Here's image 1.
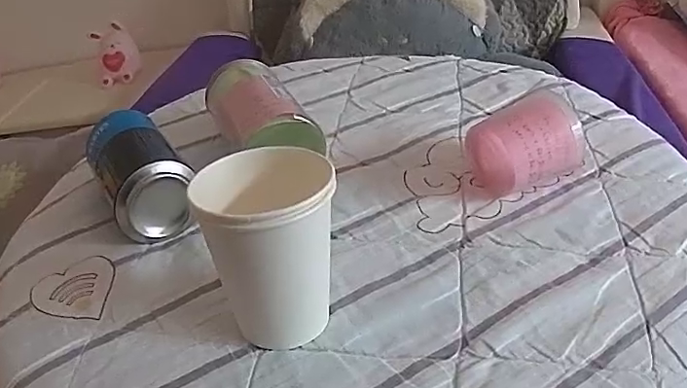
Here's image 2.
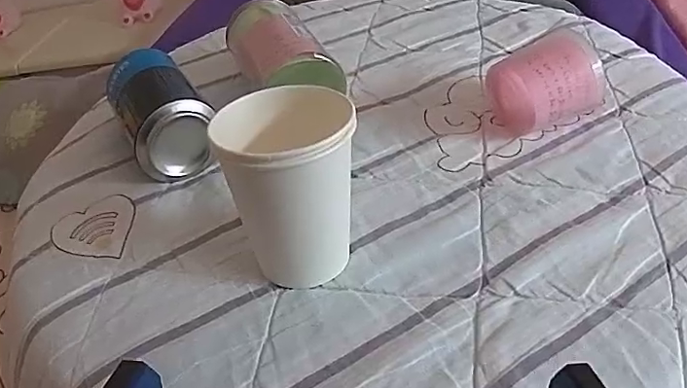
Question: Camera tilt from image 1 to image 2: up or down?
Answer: Down.

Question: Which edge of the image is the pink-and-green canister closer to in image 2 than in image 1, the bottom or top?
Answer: Top.

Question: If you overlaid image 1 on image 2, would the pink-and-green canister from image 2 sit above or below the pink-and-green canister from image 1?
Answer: Above.

